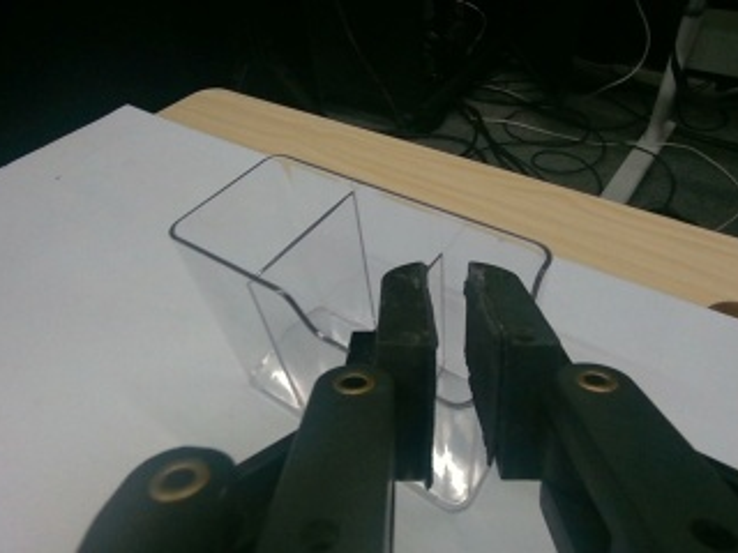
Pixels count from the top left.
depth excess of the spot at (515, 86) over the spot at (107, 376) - 152.1 cm
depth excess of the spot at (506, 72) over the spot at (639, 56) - 29.0 cm
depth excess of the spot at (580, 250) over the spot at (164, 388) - 6.4 cm
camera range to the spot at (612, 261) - 31.9 cm
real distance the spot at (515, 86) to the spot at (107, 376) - 182.5 cm
